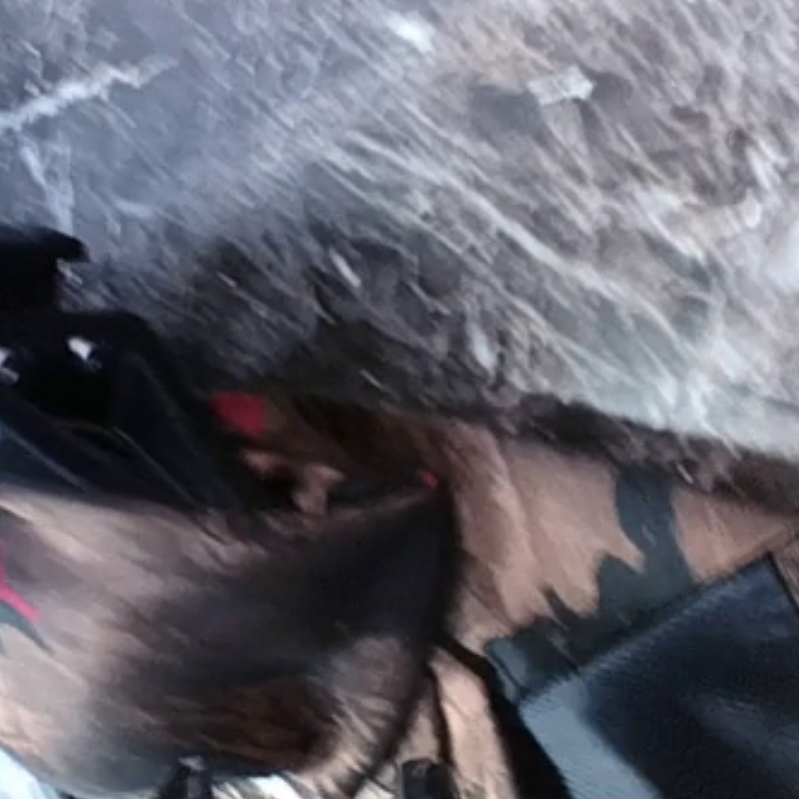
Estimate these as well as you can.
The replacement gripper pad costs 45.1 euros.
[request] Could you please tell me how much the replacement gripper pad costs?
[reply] The replacement gripper pad costs 45.1 euros.
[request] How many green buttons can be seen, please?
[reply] There are no green buttons in view.
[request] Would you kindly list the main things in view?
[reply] There is a streaky grey surface, tan material with dark and red patches, a black object at the left edge, and a dark, shiny flat-sided object at the lower right.
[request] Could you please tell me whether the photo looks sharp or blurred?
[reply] Blurred by motion
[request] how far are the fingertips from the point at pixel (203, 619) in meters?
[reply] About 0.026 meters.
